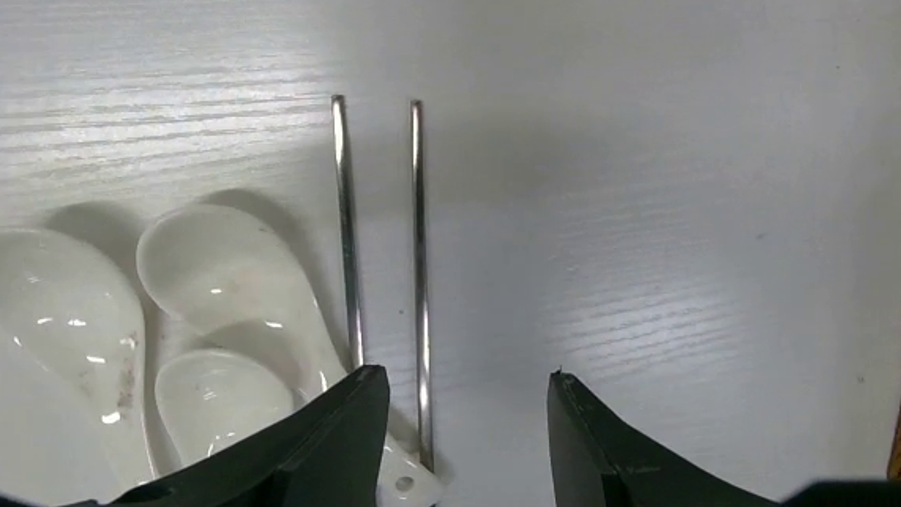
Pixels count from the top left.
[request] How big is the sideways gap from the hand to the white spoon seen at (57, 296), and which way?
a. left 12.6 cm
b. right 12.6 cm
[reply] a
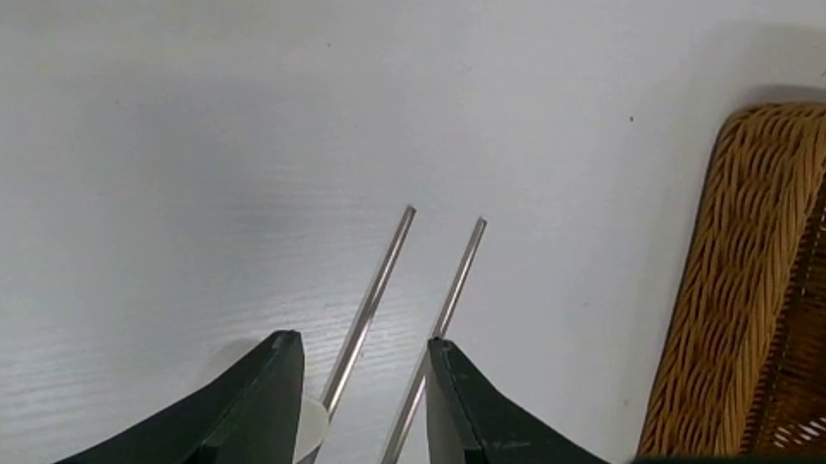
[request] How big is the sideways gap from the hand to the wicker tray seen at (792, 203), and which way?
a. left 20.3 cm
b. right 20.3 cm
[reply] b
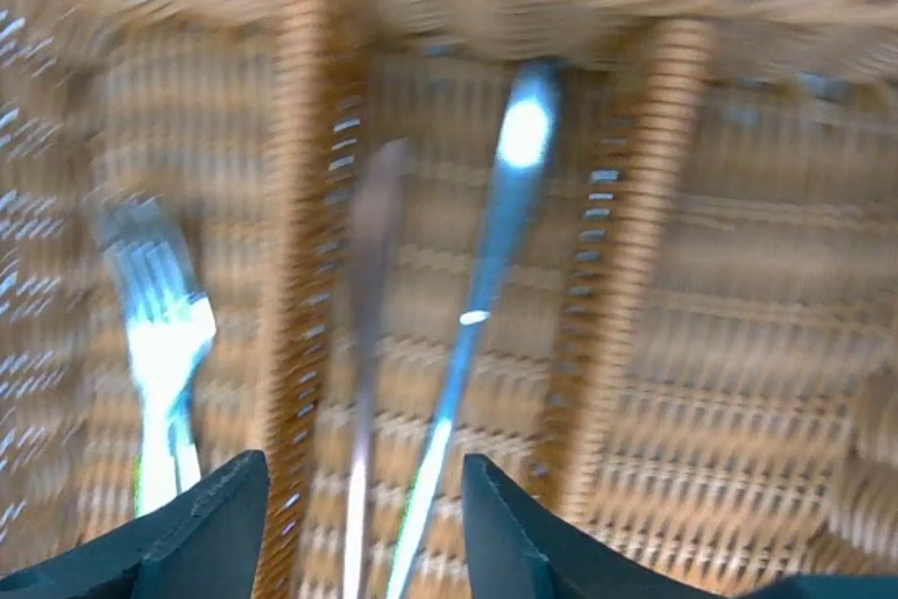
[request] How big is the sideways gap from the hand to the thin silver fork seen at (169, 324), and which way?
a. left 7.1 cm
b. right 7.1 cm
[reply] a
